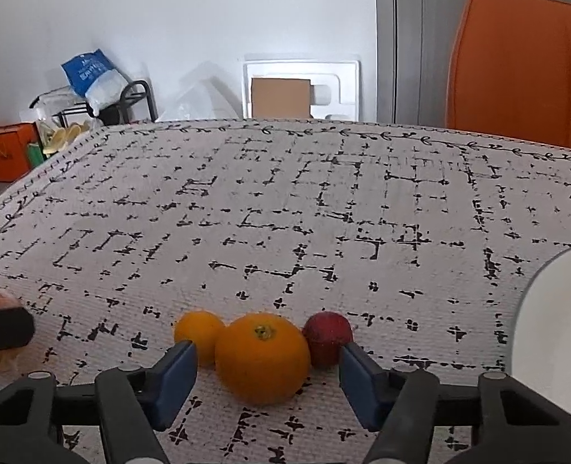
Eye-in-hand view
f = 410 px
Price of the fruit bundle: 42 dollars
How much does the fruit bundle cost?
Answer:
42 dollars
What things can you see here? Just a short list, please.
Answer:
Gripper, three round fruit-like items, patterned surface, white round object, blue and white bag
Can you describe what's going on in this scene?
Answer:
A dark gripper reaches over a pale surface covered in rows of black, script-like markings, with three round, fruit-like items clustered near its fingers. Part of a white round object shows at the right edge. In the background are a blue and white bag, a brown panel in a white frame and a large orange-brown shape.
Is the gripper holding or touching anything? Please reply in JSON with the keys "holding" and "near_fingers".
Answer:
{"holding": "unclear", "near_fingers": ["orange fruit", "smaller yellow-orange round item", "dark red round item"]}
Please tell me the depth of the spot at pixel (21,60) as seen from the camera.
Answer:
roughly 70.9 inches
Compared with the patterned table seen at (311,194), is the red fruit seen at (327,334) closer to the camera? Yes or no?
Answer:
yes
